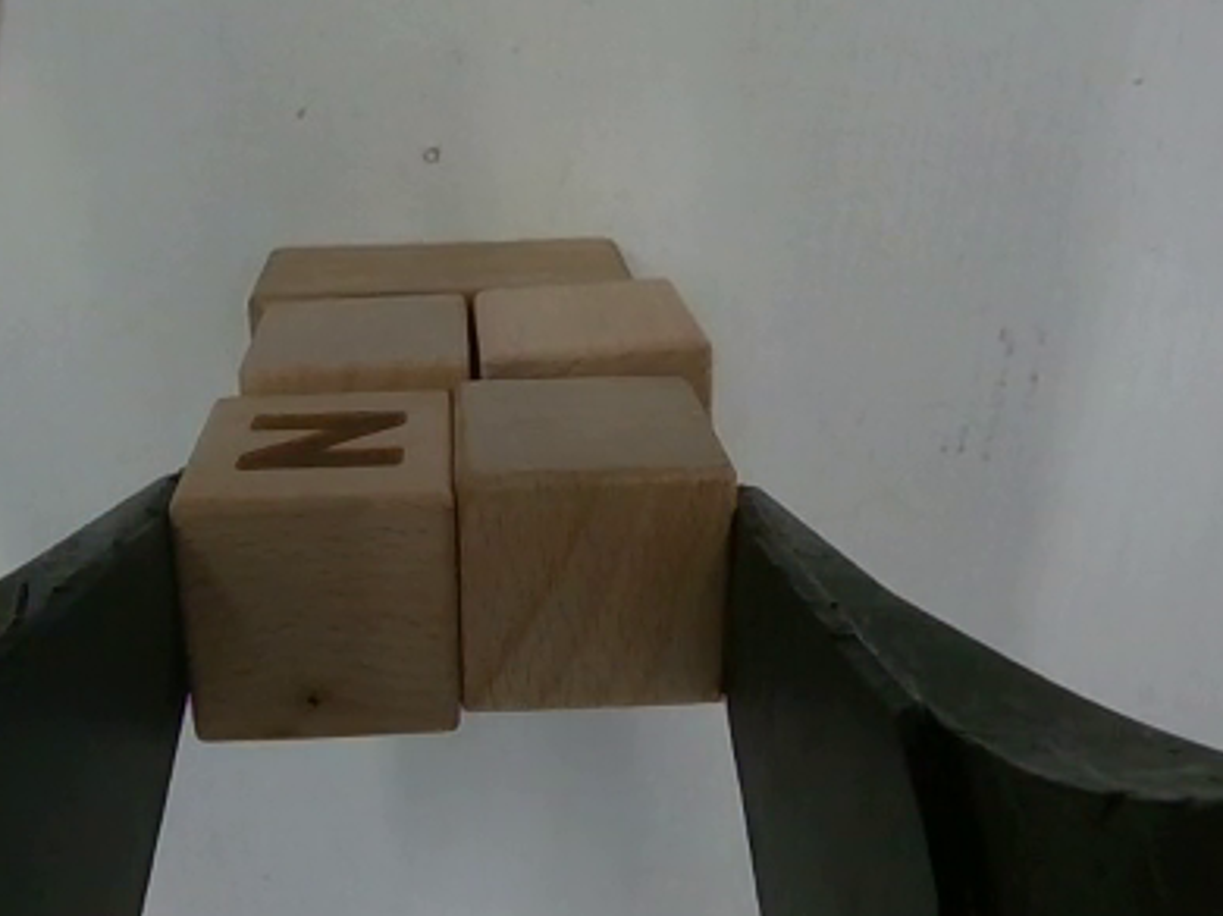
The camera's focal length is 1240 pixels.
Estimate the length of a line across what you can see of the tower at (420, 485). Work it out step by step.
Physical span ≈ 5.9 cm
Edges: (172, 497), (733, 471)
Apparent span = sqrt((733 - 172)^2 + (497 - 471)^2) = 562 px
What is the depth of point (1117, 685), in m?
0.25
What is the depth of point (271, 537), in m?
0.13
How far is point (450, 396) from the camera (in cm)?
15.2
